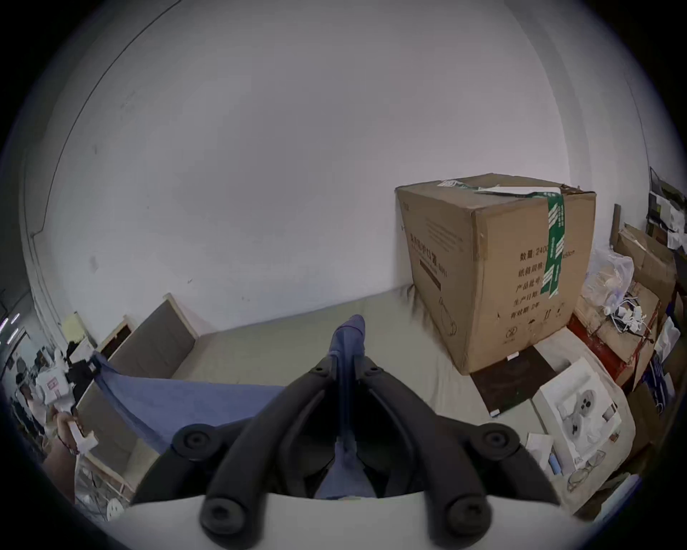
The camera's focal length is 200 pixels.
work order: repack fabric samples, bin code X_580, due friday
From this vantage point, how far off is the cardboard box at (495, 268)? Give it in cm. Approx. 34.9 centimeters.
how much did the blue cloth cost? can't tell from the photo
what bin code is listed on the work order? the bin code listed is X_580.
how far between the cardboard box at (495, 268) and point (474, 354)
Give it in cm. Approx. 27.2 centimeters.
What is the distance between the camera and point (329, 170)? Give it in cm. Approx. 81.4 centimeters.
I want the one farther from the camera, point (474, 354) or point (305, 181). Point (305, 181).
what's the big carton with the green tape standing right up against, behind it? it's standing next to the pale wall.
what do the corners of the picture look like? dark, with black rounded edges
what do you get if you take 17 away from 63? 63 minus 17 is 46.
